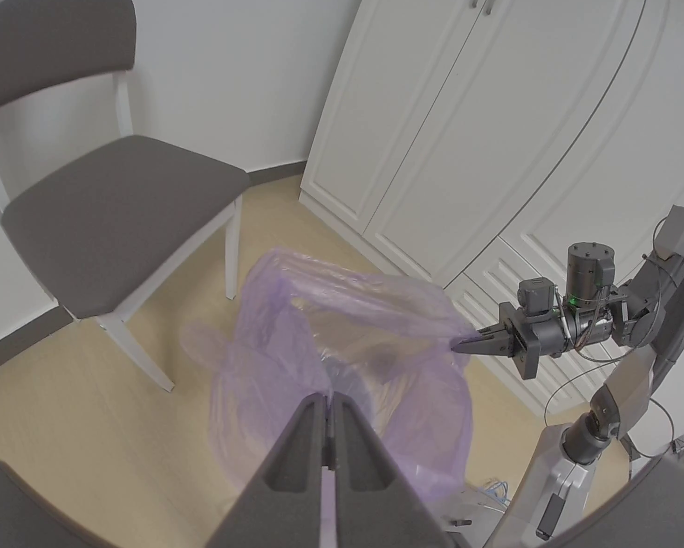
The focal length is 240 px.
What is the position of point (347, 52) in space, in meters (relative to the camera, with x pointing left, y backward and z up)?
(-0.036, -0.675, 0.789)

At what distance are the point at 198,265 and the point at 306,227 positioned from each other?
19.68 inches

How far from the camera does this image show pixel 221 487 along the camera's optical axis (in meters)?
0.41

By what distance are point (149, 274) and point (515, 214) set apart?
876mm

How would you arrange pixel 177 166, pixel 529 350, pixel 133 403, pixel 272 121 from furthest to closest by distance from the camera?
pixel 272 121, pixel 133 403, pixel 177 166, pixel 529 350

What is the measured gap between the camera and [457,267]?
2.736 ft

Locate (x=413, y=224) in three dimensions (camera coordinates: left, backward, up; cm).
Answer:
(-26.6, -86.9, 18.0)

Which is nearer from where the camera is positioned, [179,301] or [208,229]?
[208,229]

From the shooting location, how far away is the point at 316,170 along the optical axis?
1.02m

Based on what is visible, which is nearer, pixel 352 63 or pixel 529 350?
pixel 529 350

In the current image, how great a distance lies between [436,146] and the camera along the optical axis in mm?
690

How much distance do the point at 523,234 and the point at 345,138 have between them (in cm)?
70.5

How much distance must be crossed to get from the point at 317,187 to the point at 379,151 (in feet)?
1.16

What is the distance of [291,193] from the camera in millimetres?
1204

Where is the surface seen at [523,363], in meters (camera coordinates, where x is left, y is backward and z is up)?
(-0.185, -0.207, -0.090)

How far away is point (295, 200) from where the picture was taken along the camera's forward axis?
1.18 meters

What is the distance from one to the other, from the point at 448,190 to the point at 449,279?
0.33 m

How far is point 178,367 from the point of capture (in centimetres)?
53.6

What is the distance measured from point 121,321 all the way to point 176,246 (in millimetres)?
136

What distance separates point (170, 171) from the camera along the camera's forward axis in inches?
14.21

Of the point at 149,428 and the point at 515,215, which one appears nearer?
the point at 149,428

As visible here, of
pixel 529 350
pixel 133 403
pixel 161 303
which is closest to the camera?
pixel 529 350

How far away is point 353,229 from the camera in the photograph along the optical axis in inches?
41.60
